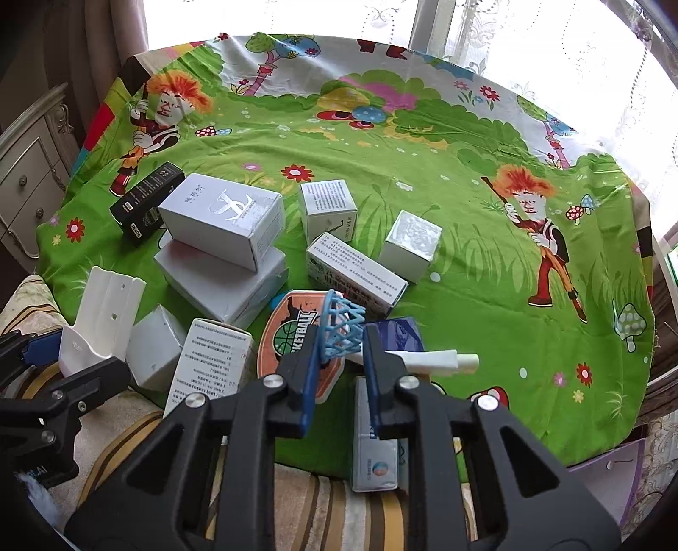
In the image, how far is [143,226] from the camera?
0.197 metres

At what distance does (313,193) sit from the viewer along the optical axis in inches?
8.21

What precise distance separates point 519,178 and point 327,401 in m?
0.415

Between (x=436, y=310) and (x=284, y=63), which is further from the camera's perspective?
(x=284, y=63)

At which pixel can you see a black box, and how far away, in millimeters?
(146,203), 188 millimeters

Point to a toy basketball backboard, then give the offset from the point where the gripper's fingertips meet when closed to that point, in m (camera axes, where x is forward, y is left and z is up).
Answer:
(293,334), offset (0.009, 0.029, -0.003)

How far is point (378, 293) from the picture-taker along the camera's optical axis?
0.554 feet

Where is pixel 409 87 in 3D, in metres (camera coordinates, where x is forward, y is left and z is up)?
(0.391, -0.122, 0.322)

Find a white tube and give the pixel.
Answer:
(440, 360)

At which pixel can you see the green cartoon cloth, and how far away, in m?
[487,276], 0.231 m

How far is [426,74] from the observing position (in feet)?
1.269

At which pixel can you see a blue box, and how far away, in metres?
(396, 334), 0.164 metres

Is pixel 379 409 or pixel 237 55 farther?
pixel 237 55

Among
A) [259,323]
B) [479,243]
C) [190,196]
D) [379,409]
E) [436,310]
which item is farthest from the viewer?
[479,243]

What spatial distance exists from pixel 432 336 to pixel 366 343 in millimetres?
106

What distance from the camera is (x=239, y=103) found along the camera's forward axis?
36.8 centimetres

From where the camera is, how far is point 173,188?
210mm

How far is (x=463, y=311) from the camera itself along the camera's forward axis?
206 mm

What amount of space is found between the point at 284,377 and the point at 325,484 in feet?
0.323

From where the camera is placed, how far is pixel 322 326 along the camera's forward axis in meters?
0.111

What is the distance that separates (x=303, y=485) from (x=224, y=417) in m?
0.092

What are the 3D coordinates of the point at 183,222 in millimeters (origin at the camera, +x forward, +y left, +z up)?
(150, 106, 27)
